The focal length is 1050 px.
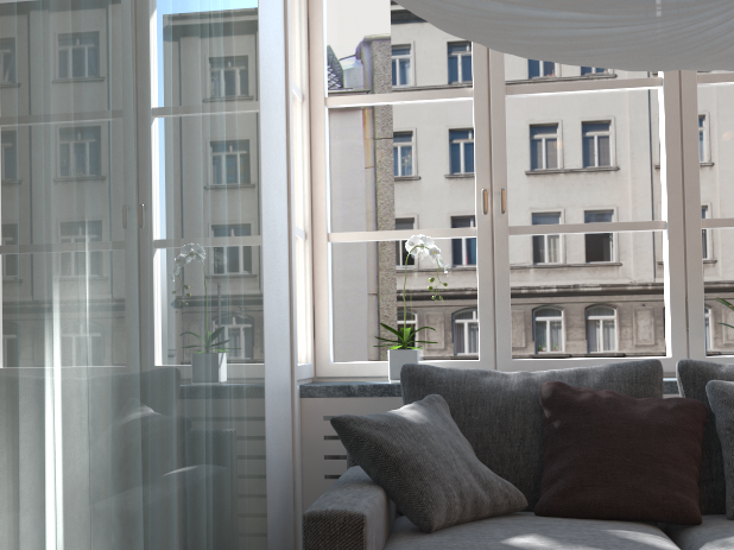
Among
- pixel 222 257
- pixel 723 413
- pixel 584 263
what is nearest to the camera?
pixel 222 257

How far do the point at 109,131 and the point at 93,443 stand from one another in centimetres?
54

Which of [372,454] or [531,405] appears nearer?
[372,454]

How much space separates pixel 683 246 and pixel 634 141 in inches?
2183

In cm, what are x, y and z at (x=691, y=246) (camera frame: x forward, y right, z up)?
(393, 118, 10)

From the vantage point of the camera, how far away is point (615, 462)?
3.06 metres

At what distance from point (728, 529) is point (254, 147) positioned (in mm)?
1682

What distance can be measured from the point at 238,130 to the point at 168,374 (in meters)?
0.95

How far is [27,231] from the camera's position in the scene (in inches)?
57.4

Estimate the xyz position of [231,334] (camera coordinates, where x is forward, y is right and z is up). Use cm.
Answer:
(269, -35, -15)

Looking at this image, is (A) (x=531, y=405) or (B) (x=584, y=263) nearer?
(A) (x=531, y=405)

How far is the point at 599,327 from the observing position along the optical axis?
189 ft

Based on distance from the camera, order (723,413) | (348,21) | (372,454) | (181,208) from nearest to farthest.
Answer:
(181,208) < (372,454) < (723,413) < (348,21)

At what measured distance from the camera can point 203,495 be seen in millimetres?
2361

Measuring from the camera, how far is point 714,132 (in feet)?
182

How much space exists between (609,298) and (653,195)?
5.88 m

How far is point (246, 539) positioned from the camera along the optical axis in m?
2.79

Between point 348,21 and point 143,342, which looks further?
point 348,21

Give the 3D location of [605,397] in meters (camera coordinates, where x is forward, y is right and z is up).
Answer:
(3.22, 0.72, -0.37)

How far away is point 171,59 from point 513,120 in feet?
194

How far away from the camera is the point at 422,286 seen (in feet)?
202

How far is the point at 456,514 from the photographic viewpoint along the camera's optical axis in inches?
114

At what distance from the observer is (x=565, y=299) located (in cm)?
5849
